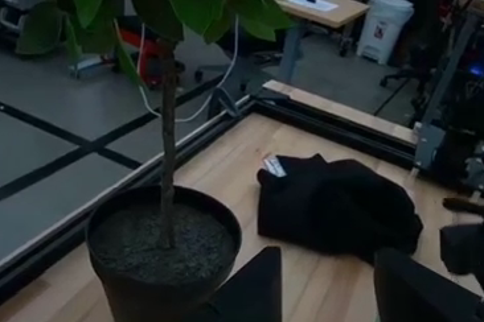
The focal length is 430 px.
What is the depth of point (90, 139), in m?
2.228
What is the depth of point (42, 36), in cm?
21.1
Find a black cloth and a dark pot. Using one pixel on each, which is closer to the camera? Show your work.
Black cloth: pixel (336, 210), depth ≈ 50.5 cm
Dark pot: pixel (151, 305), depth ≈ 31.3 cm
Depths: 31.3 < 50.5
Answer: dark pot
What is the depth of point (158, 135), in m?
2.430
